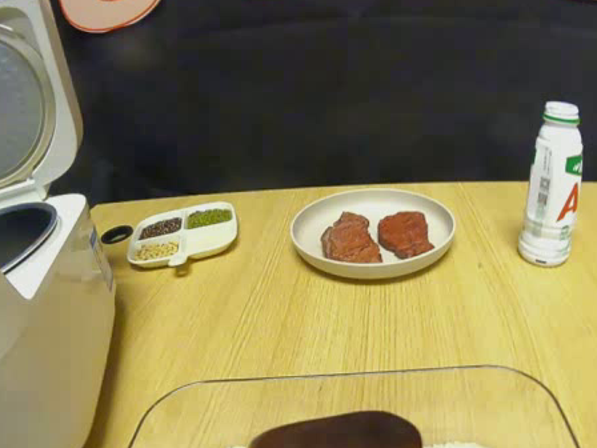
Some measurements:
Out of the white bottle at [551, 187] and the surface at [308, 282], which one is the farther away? The surface at [308, 282].
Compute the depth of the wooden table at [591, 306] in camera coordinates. Approximately 35.1 centimetres.
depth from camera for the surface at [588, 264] Approximately 41.5 centimetres.
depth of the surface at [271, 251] Approximately 55.0 centimetres.
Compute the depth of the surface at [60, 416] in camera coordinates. Approximately 23.2 centimetres.
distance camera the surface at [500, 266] Approximately 44.3 centimetres.
